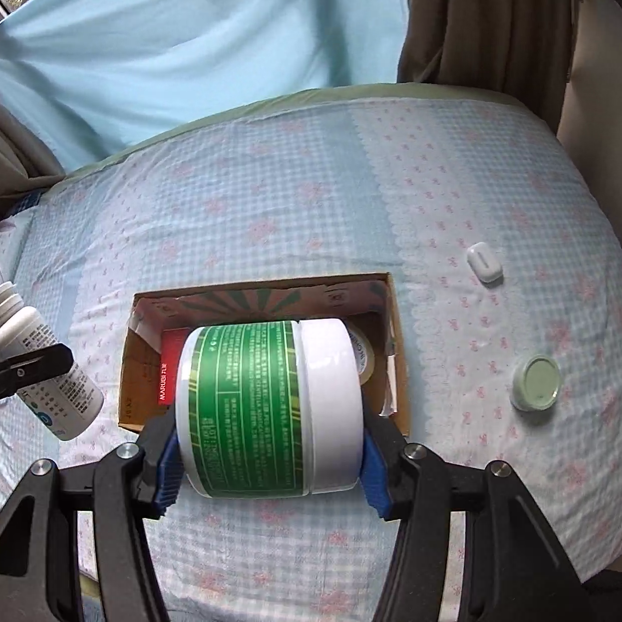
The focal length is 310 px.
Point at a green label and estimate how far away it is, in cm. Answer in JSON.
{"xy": [244, 417], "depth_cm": 8.3}
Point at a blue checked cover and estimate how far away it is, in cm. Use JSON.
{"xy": [369, 184], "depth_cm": 44.4}
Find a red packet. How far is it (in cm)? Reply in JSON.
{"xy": [172, 340], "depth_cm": 39.4}
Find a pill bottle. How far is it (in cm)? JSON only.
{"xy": [269, 405], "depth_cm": 8.4}
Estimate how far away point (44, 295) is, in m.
0.589
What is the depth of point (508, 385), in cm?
29.4
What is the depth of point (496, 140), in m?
0.402
